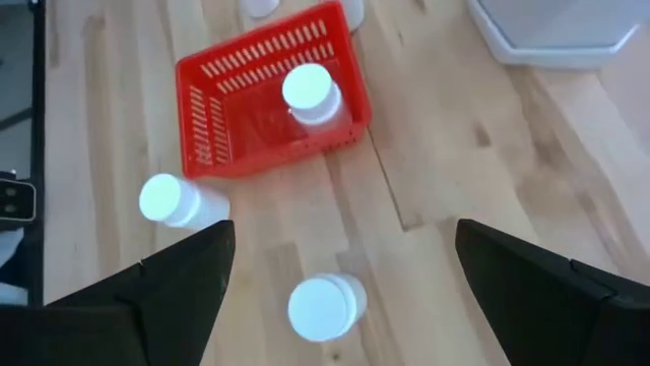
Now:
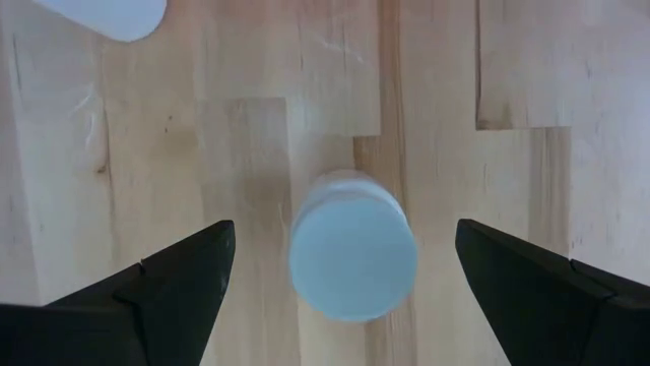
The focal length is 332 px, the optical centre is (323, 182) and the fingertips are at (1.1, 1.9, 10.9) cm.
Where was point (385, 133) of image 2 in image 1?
[352, 246]
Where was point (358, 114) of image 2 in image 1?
[334, 240]
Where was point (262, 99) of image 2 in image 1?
[283, 245]
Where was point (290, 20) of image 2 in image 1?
[290, 199]
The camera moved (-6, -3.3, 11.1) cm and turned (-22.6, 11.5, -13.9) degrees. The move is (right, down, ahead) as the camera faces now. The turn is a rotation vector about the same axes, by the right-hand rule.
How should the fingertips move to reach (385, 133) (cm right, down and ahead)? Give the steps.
Same point in image 1: (352, 246)
Lens distortion: small
Corrected for the turn = (352, 246) rotated by (22.6, -11.5, 13.9) degrees = (285, 111)
Shift in x = 285 - 385 = -100 px
Pixels from centre = 285 - 323 = -38 px
Depth = (focal length × move right - pixels from centre × move ahead) / shift = (332 × (-6) - (-38) × 11.1) / (-100) = (-1992 - (-421.8)) / (-100) = -1570.2 / (-100) = 15.7 cm
Right of the camera = (x - centre x) × depth / focal length = (385 - 323) × 15.7 / 332 = 2.9 cm
Down from the camera = (y - centre y) × depth / focal length = (133 - 182) × 15.7 / 332 = -2.3 cm
From the fingertips = (right, down, depth) - fingertips = (2.9, -2.3, 15.7) - (1.1, 1.9, 10.9) = (1.8, -4.2, 4.8) cm
Between the fingers? no
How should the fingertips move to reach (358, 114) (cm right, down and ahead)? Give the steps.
Same point in image 1: (334, 240)
Lens distortion: small
Corrected for the turn = (334, 240) rotated by (22.6, -11.5, 13.9) degrees = (268, 101)
Shift in x = 268 - 358 = -90 px
Pixels from centre = 268 - 323 = -55 px
Depth = (focal length × move right - pixels from centre × move ahead) / shift = (332 × (-6) - (-55) × 11.1) / (-90) = (-1992 - (-610.5)) / (-90) = -1381.5 / (-90) = 15.3 cm
Right of the camera = (x - centre x) × depth / focal length = (358 - 323) × 15.3 / 332 = 1.6 cm
Down from the camera = (y - centre y) × depth / focal length = (114 - 182) × 15.3 / 332 = -3.1 cm
From the fingertips = (right, down, depth) - fingertips = (1.6, -3.1, 15.3) - (1.1, 1.9, 10.9) = (0.5, -5.0, 4.4) cm
Between the fingers? no
